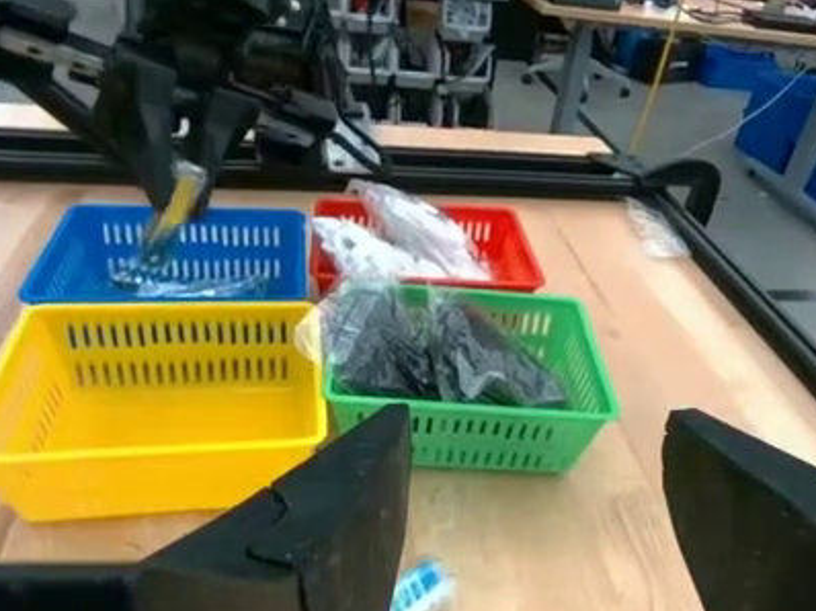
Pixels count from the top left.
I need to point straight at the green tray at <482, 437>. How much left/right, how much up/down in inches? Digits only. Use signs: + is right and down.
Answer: (-0.1, 4.9)
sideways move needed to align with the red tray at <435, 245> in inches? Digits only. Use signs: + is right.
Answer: -1.3
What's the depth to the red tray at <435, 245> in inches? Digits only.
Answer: 17.6
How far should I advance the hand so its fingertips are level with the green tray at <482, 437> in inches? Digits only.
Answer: 8.0
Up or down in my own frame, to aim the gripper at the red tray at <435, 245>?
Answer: down
